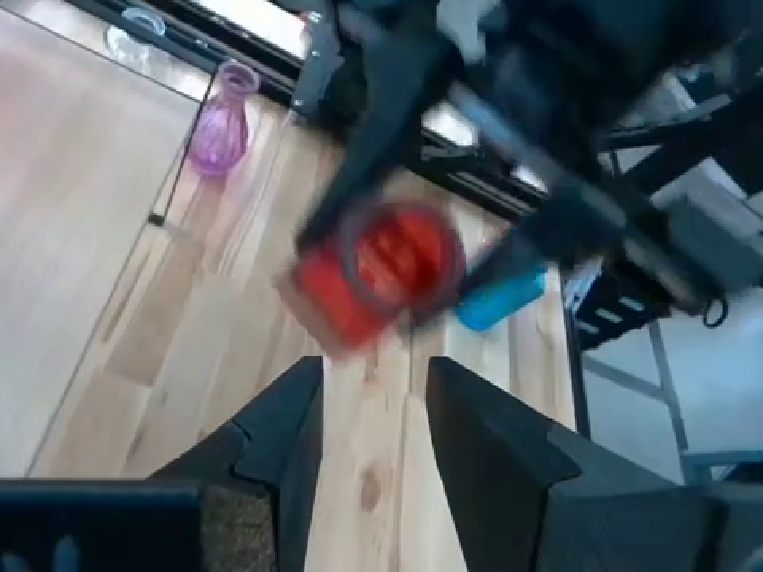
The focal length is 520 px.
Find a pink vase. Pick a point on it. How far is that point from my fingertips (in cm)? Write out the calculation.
Where the fingertips would meet: at (383, 380), depth ≈ 11.0 cm
Pink vase: at (216, 150), depth ≈ 48.8 cm
Ahead = object depth - fingertip depth = 48.8 - 11.0 = 37.8 cm
Right of the fingertips ≈ -12.3 cm
Down from the fingertips ≈ -15.2 cm
Distance = √(ahead² + right² + down²) = √(37.8² + (-12.3)² + (-15.2)²) = 42.6 cm
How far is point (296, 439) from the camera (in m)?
0.07
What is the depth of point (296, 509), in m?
0.07
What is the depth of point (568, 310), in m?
0.68
